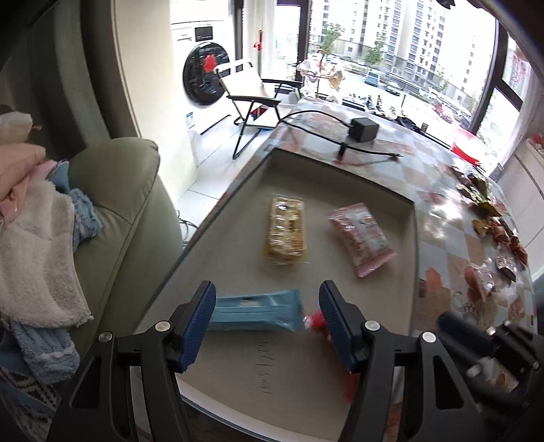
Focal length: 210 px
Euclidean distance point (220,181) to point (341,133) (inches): 32.4
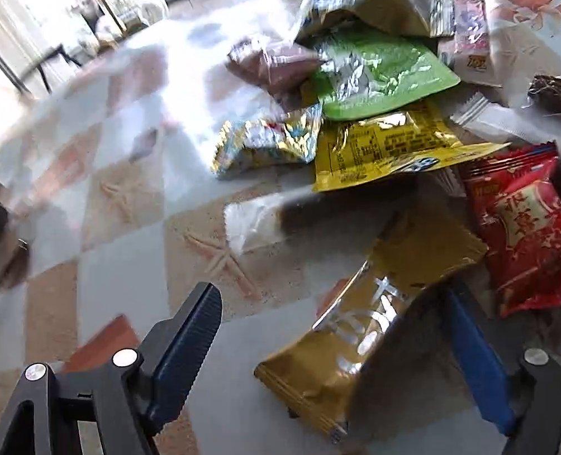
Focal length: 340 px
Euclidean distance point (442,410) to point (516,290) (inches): 1.9
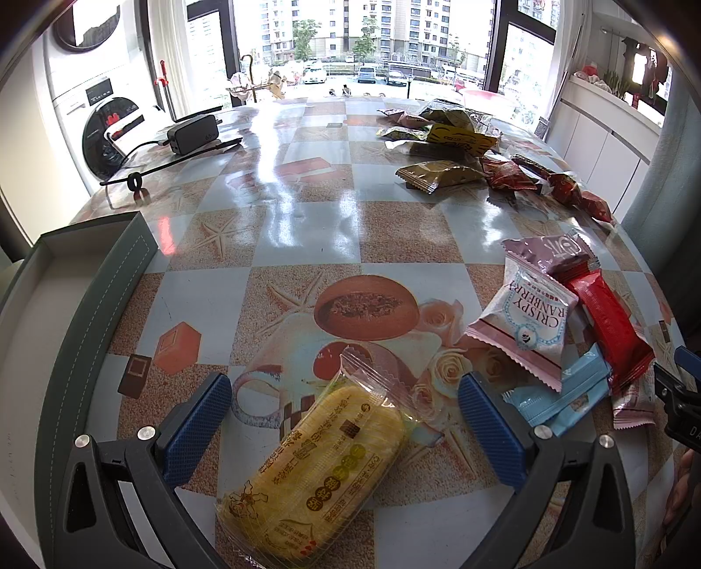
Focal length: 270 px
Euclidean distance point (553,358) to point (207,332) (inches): 6.7
